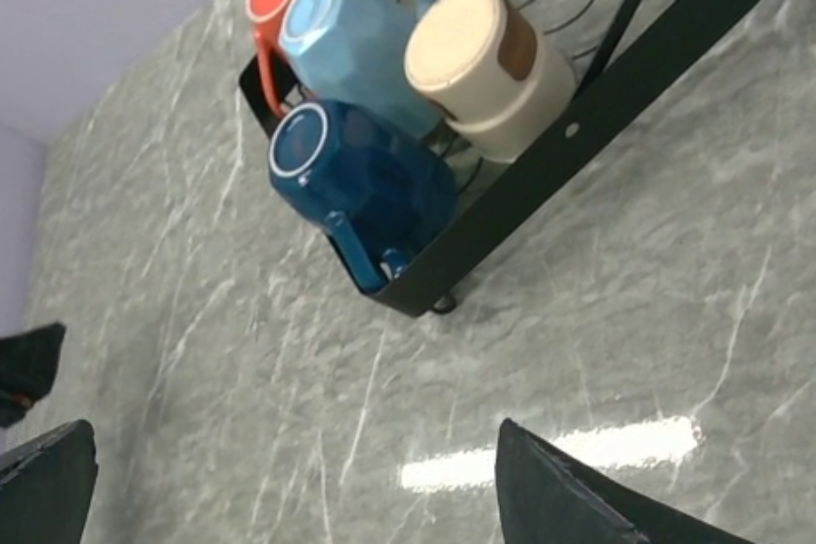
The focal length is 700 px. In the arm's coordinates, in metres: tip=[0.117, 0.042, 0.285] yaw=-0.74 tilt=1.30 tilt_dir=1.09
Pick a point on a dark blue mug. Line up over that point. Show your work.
Dark blue mug: at (356, 173)
Spot straight below the gripper: (703, 521)
Offset right in the image: about -0.124 m
Offset up in the image: about 0.200 m
Image right, in the arm's axes = (cos(yaw), sin(yaw)) = (cos(-0.74), sin(-0.74)) = (0.738, -0.674)
Image up, in the arm's axes = (-sin(yaw), cos(yaw)) = (0.674, 0.738)
Move = offset right * image right + offset up * image up = -0.124 * (0.738, -0.674) + 0.200 * (0.674, 0.738) = (0.043, 0.231) m
New position = tip + move = (0.117, 0.042) + (0.043, 0.231) = (0.160, 0.273) m
Length of the move = sqrt(0.043^2 + 0.231^2) = 0.235 m
Already lined up (within 0.02 m)? 0.235 >= 0.02, so no
